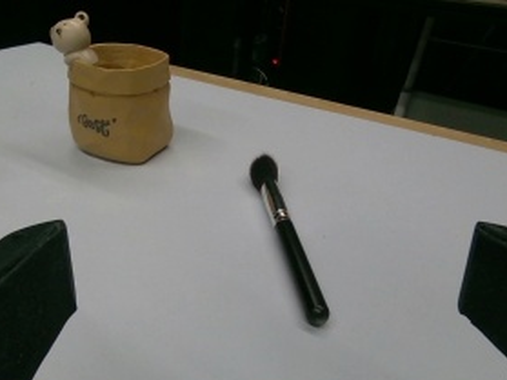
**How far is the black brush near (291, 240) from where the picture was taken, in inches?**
9.0 in

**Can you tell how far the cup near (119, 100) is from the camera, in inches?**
11.4 in

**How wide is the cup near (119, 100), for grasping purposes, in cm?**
7.7 cm

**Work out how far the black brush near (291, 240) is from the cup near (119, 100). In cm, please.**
16.5 cm

